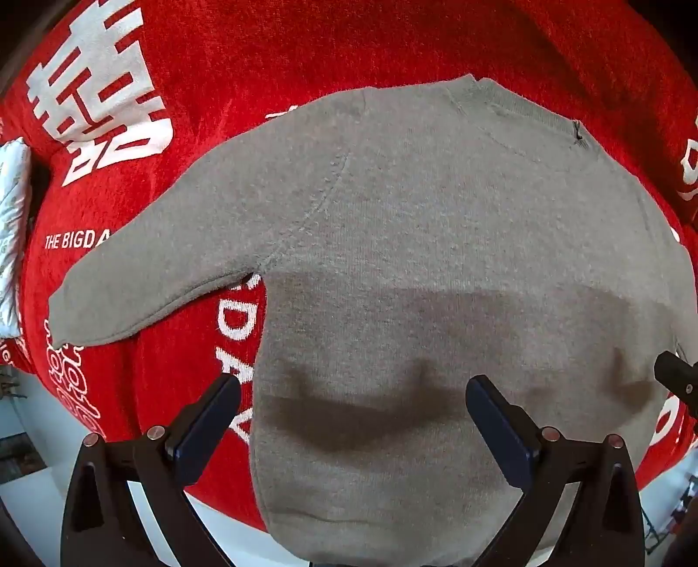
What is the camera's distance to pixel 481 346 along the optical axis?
0.146m

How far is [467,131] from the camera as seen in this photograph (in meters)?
0.165

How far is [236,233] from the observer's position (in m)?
0.178

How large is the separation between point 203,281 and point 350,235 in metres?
0.112

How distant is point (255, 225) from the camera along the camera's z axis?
0.578ft

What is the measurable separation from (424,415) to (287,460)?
9.3 centimetres

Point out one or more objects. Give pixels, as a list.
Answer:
- red cloth (262, 57)

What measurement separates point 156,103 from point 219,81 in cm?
10.1

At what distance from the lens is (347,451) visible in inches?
5.77

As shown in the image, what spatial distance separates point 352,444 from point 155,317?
0.605 ft

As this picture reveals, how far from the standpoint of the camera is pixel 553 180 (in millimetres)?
153

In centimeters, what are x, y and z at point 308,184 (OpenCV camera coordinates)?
(-2.9, -7.8, 17.5)

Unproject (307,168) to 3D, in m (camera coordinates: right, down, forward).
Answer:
(-0.030, -0.091, 0.175)

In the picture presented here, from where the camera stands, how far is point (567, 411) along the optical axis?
12.7cm

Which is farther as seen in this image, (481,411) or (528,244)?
(528,244)

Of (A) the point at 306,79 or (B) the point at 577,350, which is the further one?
(A) the point at 306,79

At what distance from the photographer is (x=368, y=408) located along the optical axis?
150mm

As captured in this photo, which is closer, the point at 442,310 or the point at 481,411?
the point at 481,411
